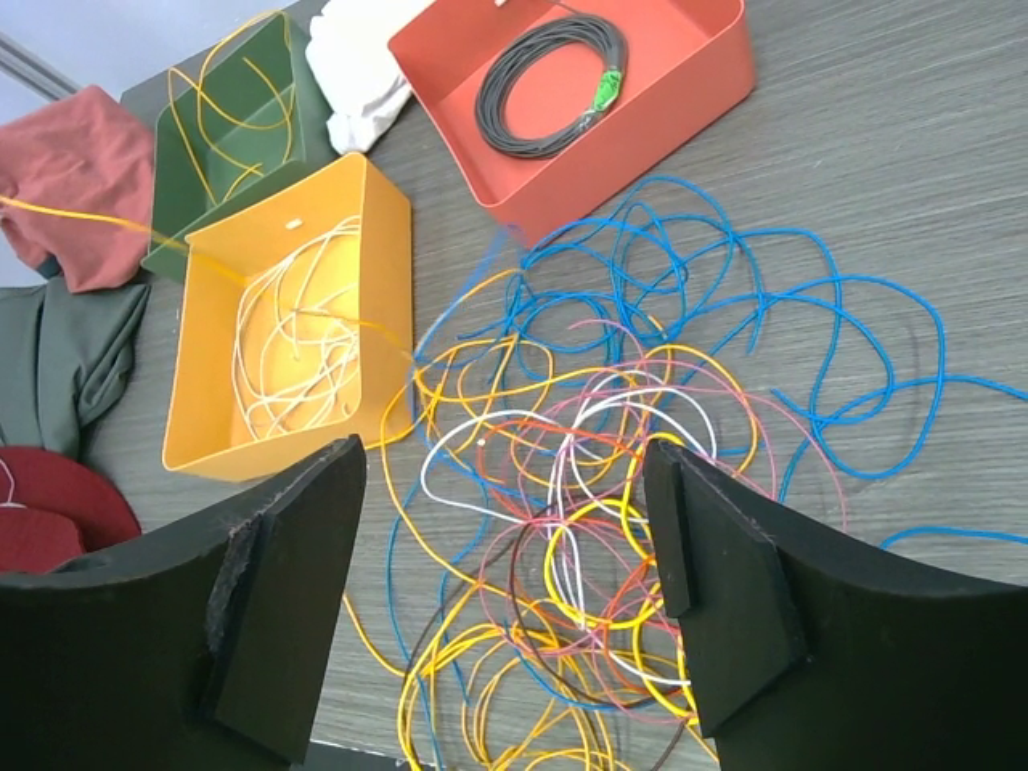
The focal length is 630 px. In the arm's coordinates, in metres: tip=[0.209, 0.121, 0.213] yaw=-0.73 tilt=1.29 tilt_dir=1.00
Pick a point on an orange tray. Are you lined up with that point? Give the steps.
Orange tray: at (691, 73)
Going straight down, the gripper lands at: (702, 552)
Gap right in the image ≈ 0.033 m
Gap up in the image ≈ 0.252 m
Image right, in the arm's axes = (cos(yaw), sin(yaw)) = (cos(-0.73), sin(-0.73)) = (0.745, -0.667)
Image up, in the arm's axes = (-sin(yaw), cos(yaw)) = (0.667, 0.745)
Move = gap right * image right + gap up * image up = 0.033 * (0.745, -0.667) + 0.252 * (0.667, 0.745) = (0.193, 0.166) m
New position = tip + move = (0.209, 0.121) + (0.193, 0.166) = (0.402, 0.287) m
Length of the move = sqrt(0.193^2 + 0.166^2) = 0.255 m
Lined up (within 0.02 m)? 0.255 >= 0.02, so no
